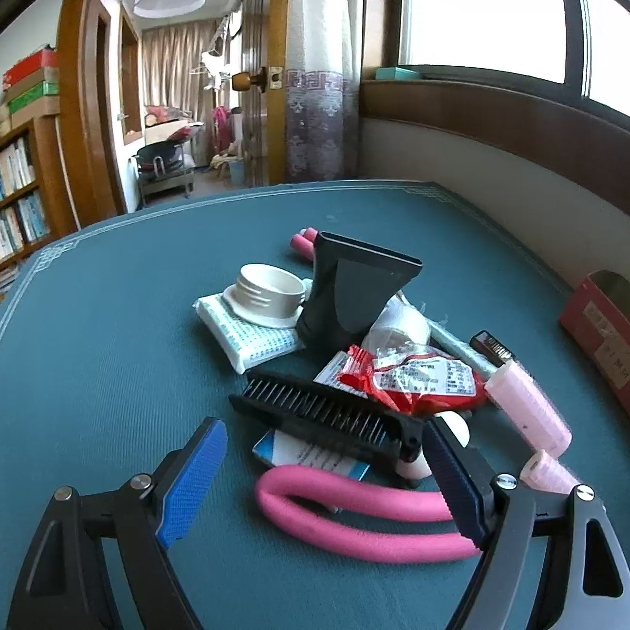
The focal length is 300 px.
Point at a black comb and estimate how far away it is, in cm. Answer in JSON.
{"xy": [324, 416], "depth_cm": 13.9}
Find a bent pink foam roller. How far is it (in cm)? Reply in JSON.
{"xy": [360, 497], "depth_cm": 11.8}
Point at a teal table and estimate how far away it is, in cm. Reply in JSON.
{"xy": [99, 338], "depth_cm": 21.2}
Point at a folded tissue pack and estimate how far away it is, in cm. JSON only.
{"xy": [245, 333], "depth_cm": 18.6}
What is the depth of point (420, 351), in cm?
15.3
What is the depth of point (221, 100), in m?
2.839
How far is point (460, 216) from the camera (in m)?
0.430
